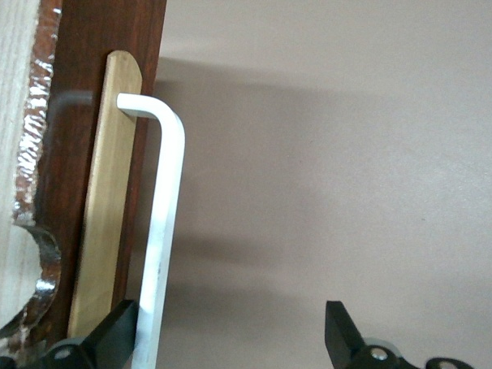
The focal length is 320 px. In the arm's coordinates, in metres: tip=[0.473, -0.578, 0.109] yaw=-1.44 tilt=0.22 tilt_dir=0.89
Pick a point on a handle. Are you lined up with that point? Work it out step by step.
Handle: at (133, 105)
Going straight down, the gripper lands at: (261, 276)
Error right in the picture ≈ -0.037 m
Error up in the picture ≈ 0.103 m
Picture right, in the arm's axes = (cos(yaw), sin(yaw)) = (cos(-1.44), sin(-1.44)) = (0.130, -0.991)
Picture up, in the arm's axes = (-sin(yaw), cos(yaw)) = (0.991, 0.130)
Move = error right * picture right + error up * picture up = -0.037 * (0.130, -0.991) + 0.103 * (0.991, 0.130) = (0.097, 0.050) m
New position = tip + move = (0.473, -0.578) + (0.097, 0.050) = (0.570, -0.528) m
Distance to move = sqrt(0.097^2 + 0.050^2) = 0.109 m
Lined up (within 0.02 m)? 0.109 >= 0.02, so no
